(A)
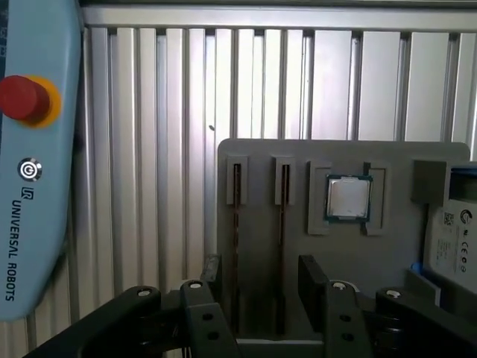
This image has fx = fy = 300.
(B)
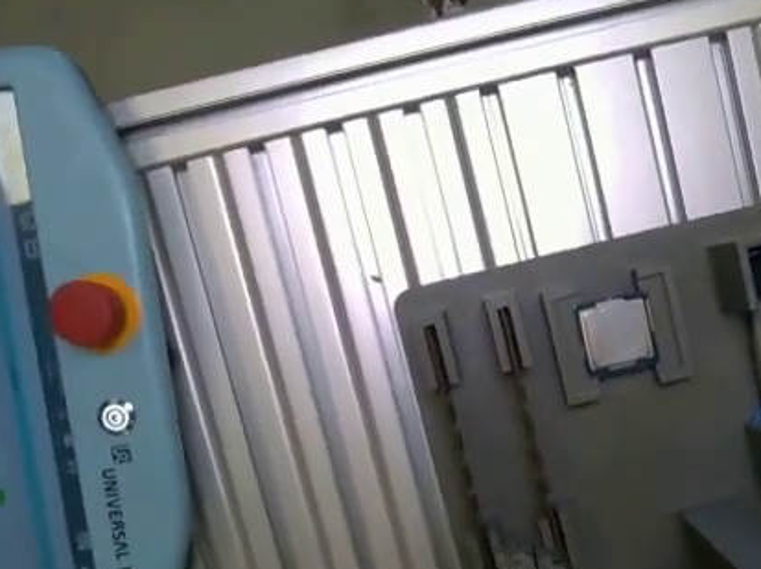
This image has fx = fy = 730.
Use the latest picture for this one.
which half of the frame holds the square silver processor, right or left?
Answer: right
